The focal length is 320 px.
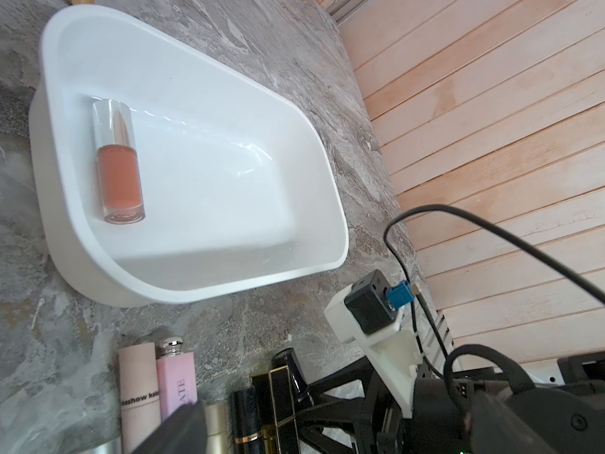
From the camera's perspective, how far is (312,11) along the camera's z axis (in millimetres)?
657

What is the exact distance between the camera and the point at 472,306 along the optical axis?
669 millimetres

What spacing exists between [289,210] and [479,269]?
1.663 ft

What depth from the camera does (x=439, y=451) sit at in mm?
201

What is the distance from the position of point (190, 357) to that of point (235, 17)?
38.9cm

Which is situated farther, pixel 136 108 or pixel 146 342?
pixel 136 108

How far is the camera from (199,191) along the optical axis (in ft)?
0.917

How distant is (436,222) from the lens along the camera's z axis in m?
0.697

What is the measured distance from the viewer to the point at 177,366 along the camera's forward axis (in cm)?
20.1

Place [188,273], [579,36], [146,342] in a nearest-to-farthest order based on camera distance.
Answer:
[146,342] < [188,273] < [579,36]

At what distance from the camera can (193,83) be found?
0.256 meters

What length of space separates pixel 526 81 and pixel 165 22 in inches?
24.91

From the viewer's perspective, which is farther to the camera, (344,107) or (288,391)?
(344,107)

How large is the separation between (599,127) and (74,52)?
29.72 inches

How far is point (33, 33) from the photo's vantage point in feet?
0.736

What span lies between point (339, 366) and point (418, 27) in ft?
2.254

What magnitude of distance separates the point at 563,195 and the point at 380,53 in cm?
48.8

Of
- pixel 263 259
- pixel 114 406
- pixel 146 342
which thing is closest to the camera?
pixel 114 406

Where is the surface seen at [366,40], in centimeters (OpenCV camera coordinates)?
(15.7, -41.5, 75.3)

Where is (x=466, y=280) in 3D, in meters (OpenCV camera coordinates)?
(0.365, 0.112, 0.673)

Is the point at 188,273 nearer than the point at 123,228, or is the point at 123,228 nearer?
the point at 123,228

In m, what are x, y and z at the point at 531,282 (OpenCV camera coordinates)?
(0.469, 0.106, 0.604)

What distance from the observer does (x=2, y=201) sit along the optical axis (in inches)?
7.23
